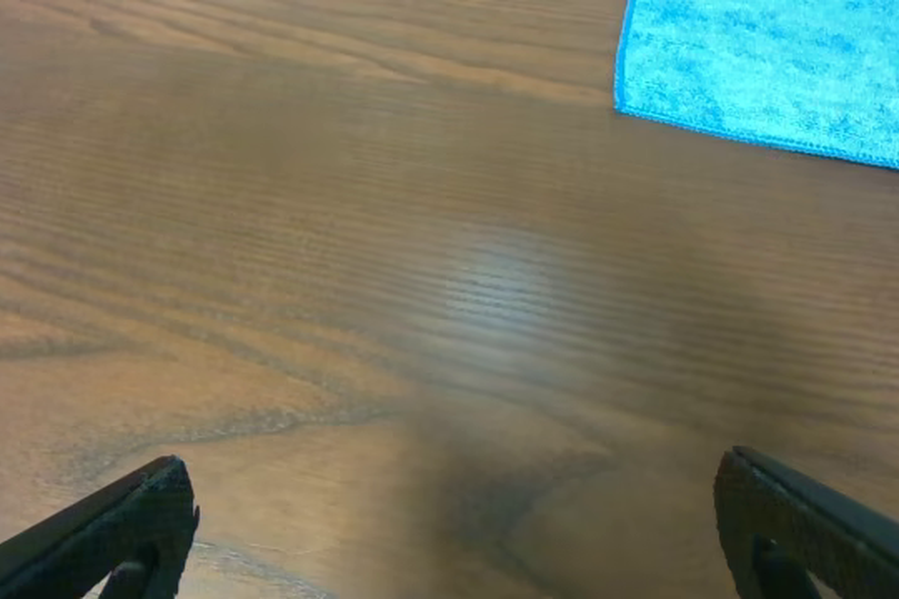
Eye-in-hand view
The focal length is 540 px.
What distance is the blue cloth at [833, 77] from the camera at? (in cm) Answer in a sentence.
The distance between the camera and the blue cloth comes out to 29.3 cm.

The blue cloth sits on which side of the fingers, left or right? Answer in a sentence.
The side of the gripper that the blue cloth is on is the right.

